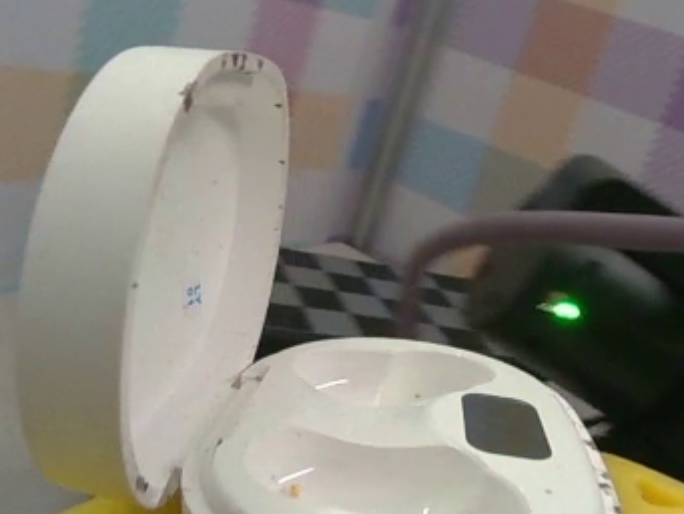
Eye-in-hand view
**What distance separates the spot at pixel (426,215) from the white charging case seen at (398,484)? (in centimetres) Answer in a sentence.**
The straight-line distance between the spot at pixel (426,215) and the white charging case seen at (398,484) is 89.5 cm.

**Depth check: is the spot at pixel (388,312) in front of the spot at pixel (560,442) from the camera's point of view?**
no

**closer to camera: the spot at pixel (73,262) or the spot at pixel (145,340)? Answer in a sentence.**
The nearer to the camera, of the spot at pixel (73,262) and the spot at pixel (145,340), is the spot at pixel (73,262).

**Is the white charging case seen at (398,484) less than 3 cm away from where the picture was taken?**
no

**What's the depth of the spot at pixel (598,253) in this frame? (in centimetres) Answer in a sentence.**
In camera coordinates, the spot at pixel (598,253) has a depth of 23.2 cm.

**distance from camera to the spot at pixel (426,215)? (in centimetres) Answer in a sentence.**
The spot at pixel (426,215) has a depth from the camera of 95.2 cm.

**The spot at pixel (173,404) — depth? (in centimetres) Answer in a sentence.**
The scene depth at the spot at pixel (173,404) is 8.7 cm.

